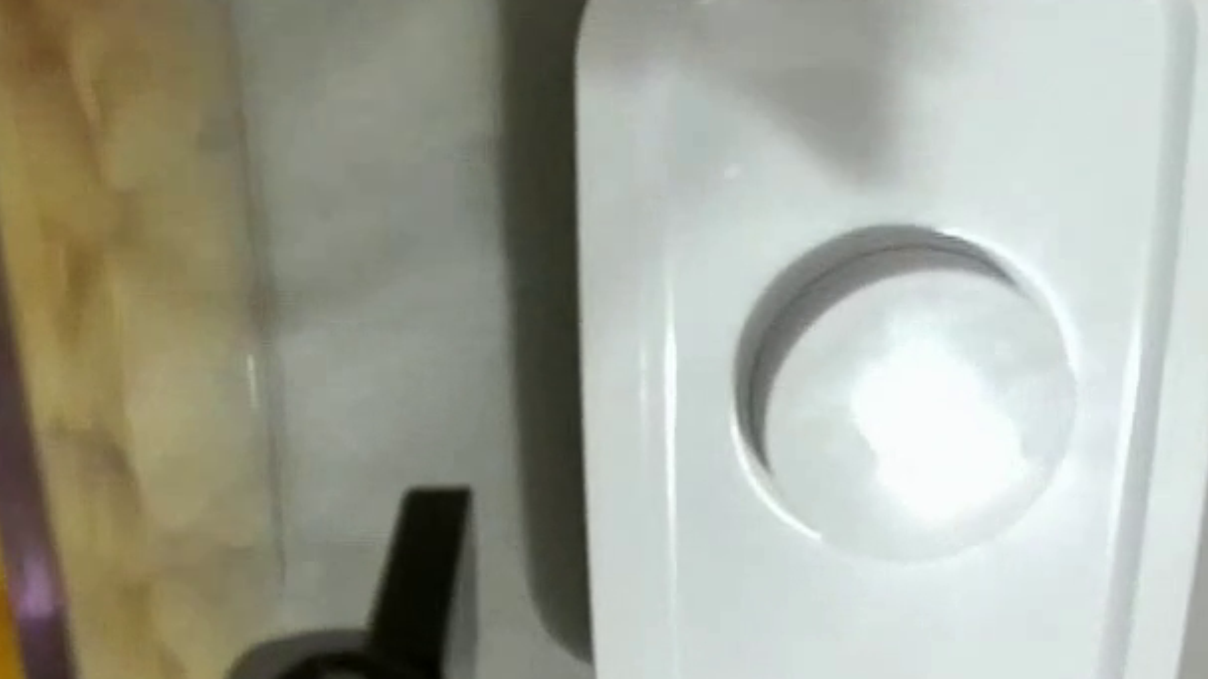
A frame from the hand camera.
Would the white lid be right of centre in a horizontally flipped copy of this image?
[A] yes [B] no
B
Which way should the camera pan to bring the white lid to the middle of the frame: left or right?
[A] right [B] left
A
Someone mistakenly called the smaller of these two the bigger one. Which did they call bigger, the round button seen at (908, 397) or the white lid?
[A] the round button [B] the white lid
A
If a sorter got both items wrong, which would it have put in the 'small' bin: the white lid or the round button seen at (908, 397)?
[A] the round button [B] the white lid
B
